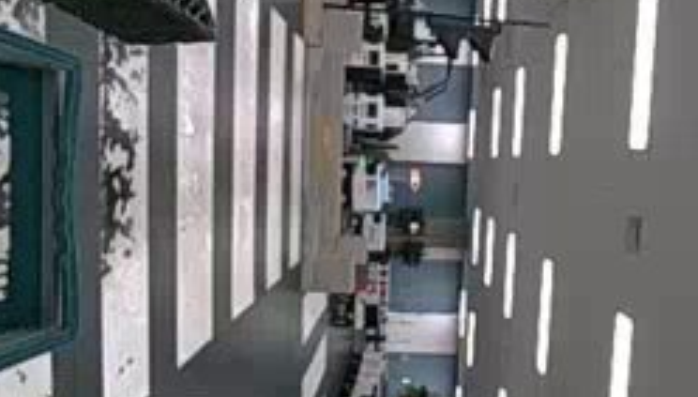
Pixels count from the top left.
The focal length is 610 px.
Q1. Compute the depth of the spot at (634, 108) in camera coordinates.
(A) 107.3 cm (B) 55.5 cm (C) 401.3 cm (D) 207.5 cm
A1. C

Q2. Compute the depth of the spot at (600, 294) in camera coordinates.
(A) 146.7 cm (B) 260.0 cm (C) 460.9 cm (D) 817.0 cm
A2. C

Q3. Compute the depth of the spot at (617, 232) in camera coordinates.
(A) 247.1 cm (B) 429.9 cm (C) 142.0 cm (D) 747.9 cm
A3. B

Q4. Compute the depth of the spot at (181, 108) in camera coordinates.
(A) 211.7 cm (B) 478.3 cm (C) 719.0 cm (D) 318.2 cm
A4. D

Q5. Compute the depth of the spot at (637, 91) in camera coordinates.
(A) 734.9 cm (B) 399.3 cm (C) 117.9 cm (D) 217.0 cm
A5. B

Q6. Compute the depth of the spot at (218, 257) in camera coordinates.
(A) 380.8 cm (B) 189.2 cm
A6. A

